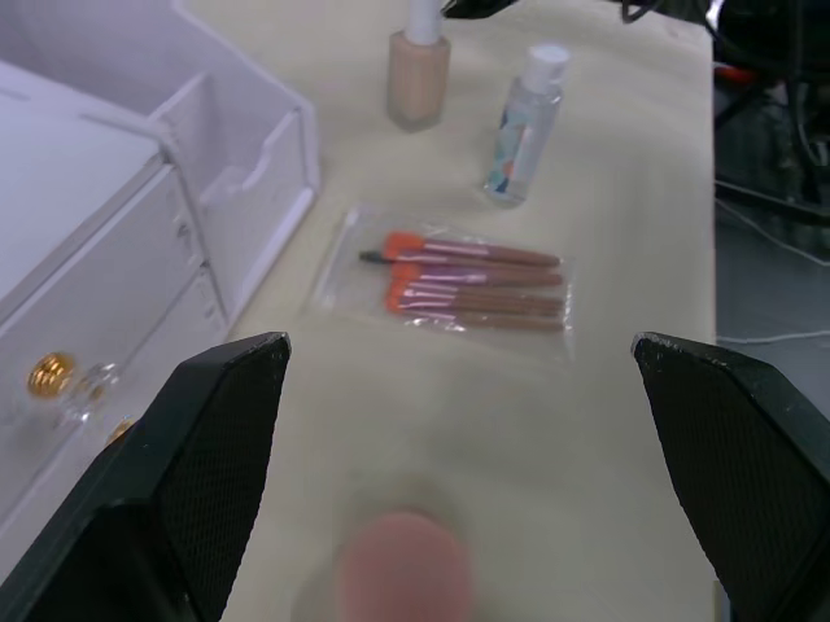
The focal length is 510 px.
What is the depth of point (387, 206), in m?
0.354
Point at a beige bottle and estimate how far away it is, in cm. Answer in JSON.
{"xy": [419, 51], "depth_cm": 34.6}
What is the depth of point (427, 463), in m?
0.243
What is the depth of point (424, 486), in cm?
23.6
